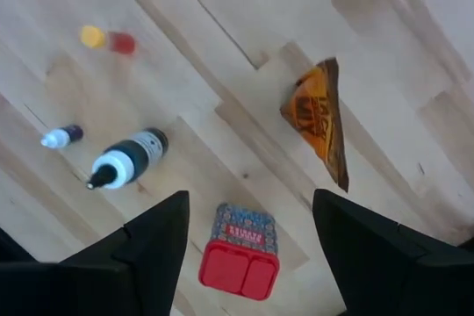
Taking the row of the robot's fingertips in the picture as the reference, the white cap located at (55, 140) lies above it.
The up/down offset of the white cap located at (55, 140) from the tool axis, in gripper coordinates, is 0.026 m down.
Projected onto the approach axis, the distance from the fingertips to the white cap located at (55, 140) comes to 0.163 m.
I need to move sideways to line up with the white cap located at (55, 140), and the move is 0.179 m left.
